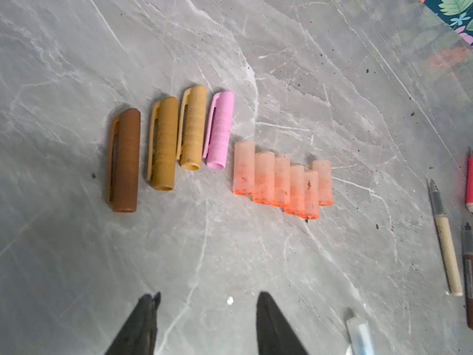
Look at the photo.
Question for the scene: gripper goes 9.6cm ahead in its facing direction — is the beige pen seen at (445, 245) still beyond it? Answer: Yes
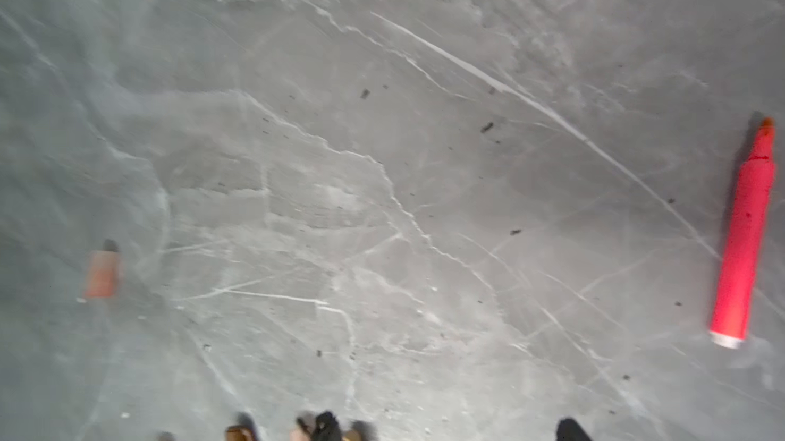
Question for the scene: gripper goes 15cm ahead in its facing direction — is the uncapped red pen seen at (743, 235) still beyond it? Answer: No
